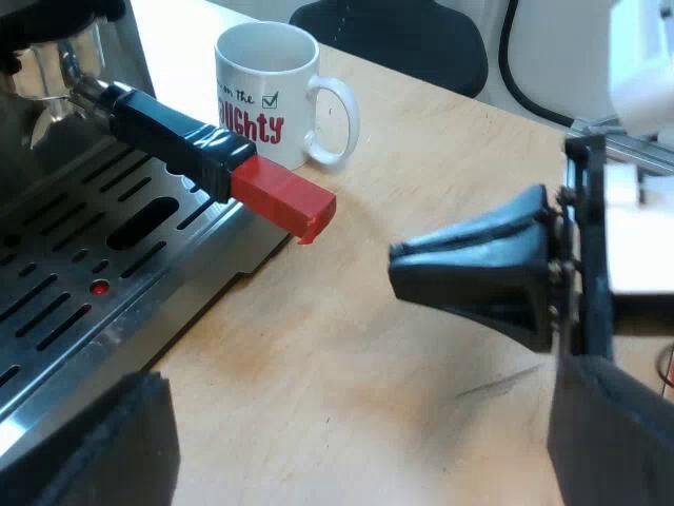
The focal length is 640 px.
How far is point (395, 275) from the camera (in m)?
0.281
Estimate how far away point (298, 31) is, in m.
0.514
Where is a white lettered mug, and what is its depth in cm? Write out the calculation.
Position in the image: (269, 90)
Edges: (217, 96), (351, 93)
Size in pixels = sqrt((351 - 217)^2 + (96 - 93)^2) = 134 px
Real size ≈ 10.6 cm
Distance = focal length * real size / size in pixels = 640 * 10.6 / 134 = 50.6 cm
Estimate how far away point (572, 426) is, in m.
0.110
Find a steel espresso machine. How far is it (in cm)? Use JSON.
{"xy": [63, 295], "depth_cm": 35.7}
